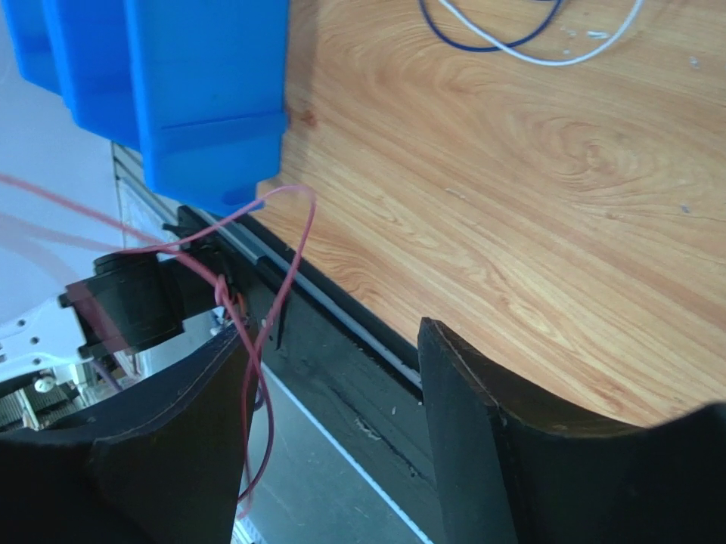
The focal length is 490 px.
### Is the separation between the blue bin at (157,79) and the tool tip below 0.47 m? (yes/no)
Yes

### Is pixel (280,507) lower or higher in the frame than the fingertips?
Lower

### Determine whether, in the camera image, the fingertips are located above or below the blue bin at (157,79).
Below

